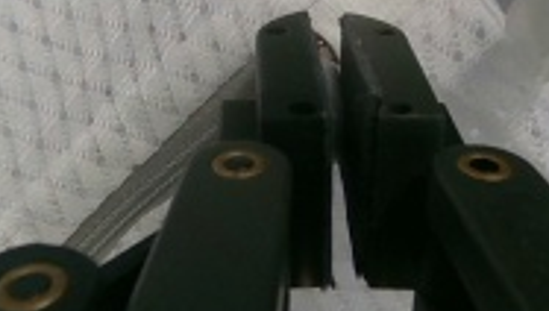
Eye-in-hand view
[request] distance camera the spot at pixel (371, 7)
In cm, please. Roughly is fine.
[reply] about 14 cm
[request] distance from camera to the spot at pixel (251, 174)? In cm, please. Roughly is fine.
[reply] about 8 cm
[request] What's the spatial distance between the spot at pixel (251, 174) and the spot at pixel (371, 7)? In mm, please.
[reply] about 73 mm
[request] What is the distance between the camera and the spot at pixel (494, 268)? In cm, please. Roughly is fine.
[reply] about 6 cm
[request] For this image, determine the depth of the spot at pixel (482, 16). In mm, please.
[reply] about 146 mm
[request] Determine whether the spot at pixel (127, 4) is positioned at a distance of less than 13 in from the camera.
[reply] yes
